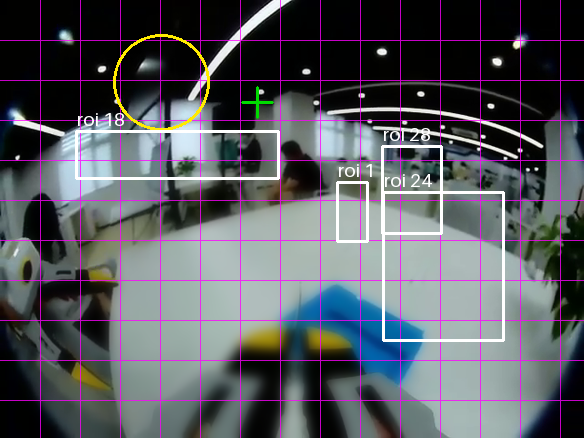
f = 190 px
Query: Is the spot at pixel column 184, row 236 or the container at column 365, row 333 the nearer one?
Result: container at column 365, row 333
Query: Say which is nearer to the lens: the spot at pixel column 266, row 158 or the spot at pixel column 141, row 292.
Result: spot at pixel column 141, row 292
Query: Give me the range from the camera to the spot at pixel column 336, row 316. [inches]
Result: 11.8
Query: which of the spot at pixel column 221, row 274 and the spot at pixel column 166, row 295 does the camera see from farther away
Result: spot at pixel column 221, row 274
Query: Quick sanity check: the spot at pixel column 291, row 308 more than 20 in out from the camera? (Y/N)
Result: N.
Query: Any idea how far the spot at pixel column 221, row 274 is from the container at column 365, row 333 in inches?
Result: 12.9
